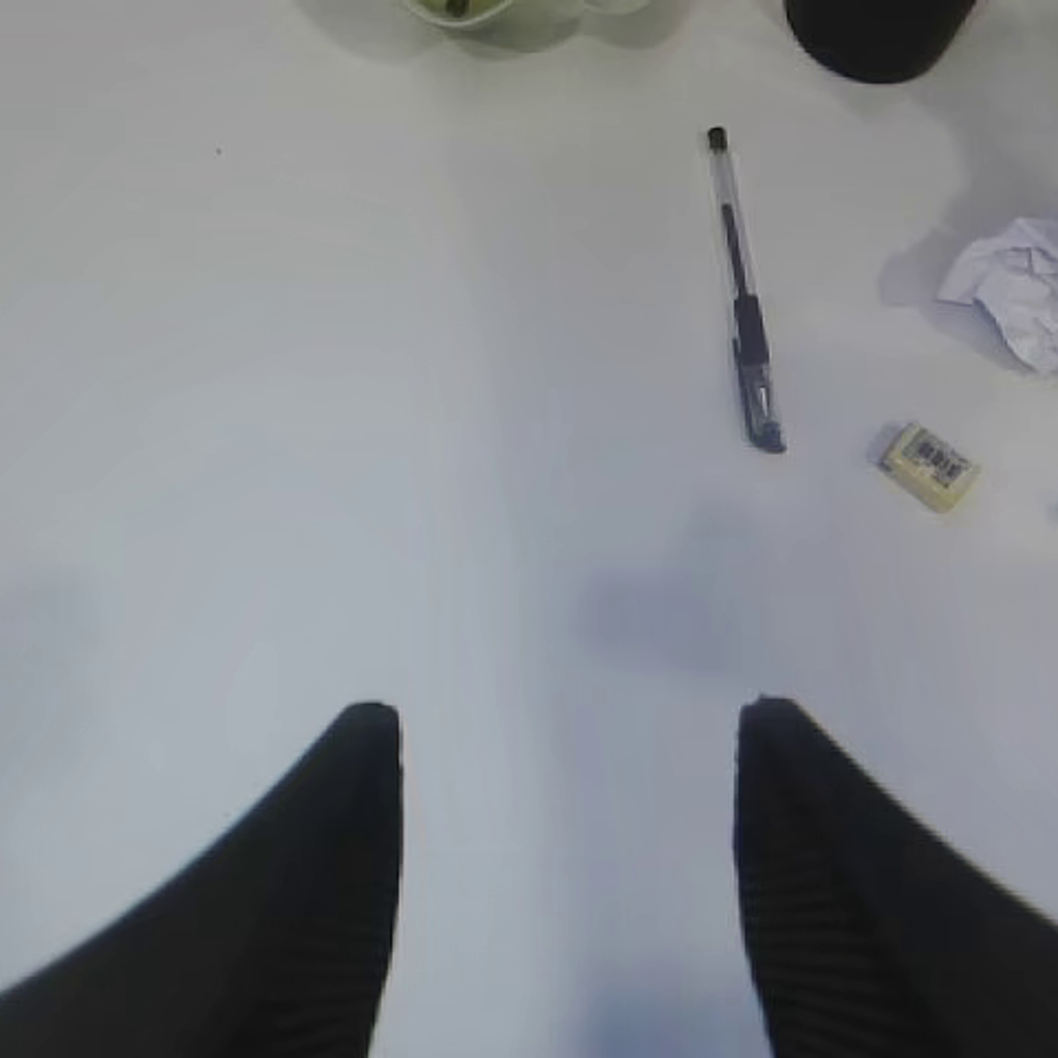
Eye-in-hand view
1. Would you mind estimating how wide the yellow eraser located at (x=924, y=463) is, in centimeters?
3 centimeters
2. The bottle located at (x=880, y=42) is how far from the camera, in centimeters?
47 centimeters
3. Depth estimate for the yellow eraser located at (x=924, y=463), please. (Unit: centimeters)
42 centimeters
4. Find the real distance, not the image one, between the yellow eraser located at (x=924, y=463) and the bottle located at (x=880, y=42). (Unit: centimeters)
19 centimeters
